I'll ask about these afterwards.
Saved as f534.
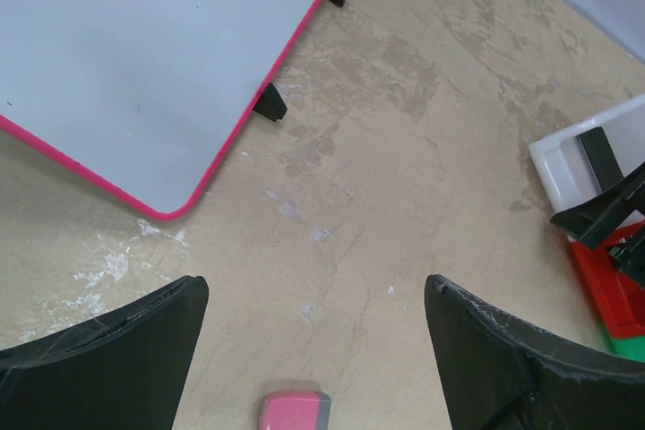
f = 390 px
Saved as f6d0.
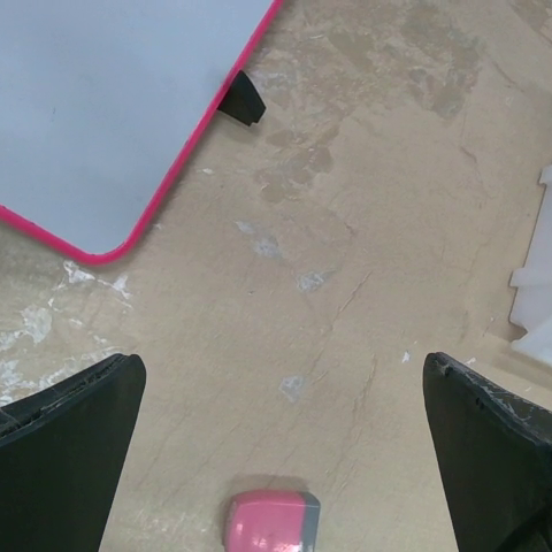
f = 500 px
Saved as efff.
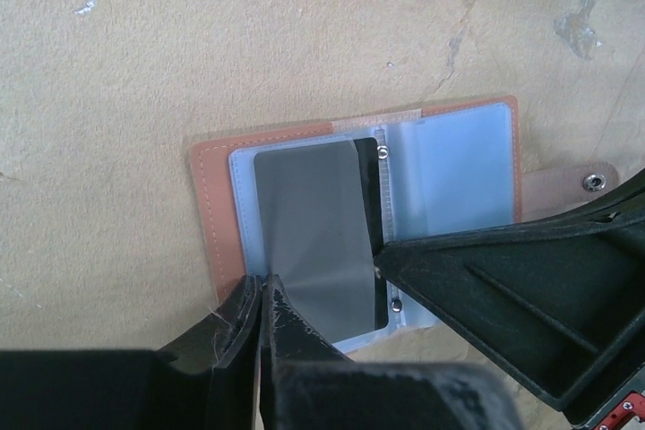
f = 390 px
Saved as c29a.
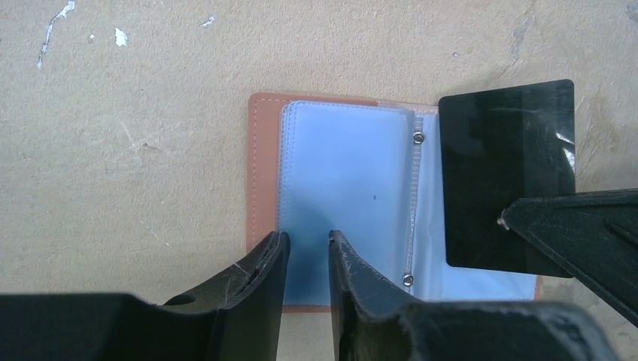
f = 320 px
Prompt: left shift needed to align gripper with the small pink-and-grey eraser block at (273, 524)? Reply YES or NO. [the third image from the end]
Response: YES

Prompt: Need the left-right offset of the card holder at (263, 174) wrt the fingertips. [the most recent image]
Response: Left by 20 mm

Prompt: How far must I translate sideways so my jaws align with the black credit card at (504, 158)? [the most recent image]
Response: Right by 90 mm

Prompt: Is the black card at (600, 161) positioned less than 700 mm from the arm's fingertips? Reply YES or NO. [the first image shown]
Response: YES

